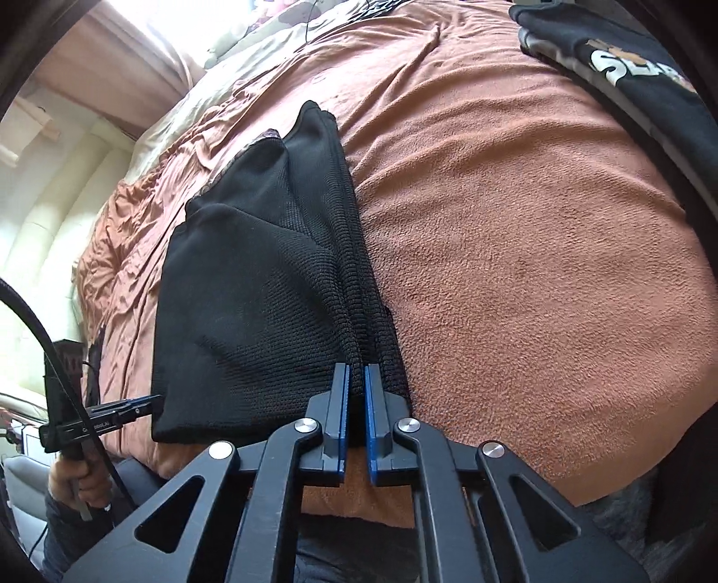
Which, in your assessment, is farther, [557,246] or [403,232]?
[403,232]

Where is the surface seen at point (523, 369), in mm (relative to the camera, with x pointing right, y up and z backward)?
(77, -31, -113)

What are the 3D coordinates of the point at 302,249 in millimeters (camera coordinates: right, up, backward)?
(-32, 32, -169)

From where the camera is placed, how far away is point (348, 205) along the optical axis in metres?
0.18

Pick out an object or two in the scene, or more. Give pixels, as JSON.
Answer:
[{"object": "dark printed garment", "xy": [628, 76]}]

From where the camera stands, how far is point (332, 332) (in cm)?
14.6

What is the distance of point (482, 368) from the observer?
4.85 inches

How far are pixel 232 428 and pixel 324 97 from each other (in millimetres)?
371

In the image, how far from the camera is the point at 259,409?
5.93 inches

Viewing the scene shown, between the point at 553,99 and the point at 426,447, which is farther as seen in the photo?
the point at 553,99

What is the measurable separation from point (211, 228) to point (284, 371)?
175 mm

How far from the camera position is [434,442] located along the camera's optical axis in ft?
0.23

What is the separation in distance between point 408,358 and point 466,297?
0.04m

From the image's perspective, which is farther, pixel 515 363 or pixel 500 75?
pixel 500 75

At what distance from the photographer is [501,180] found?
146mm

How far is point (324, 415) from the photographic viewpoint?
0.09m

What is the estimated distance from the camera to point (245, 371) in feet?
0.55

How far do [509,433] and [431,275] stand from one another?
0.09 meters
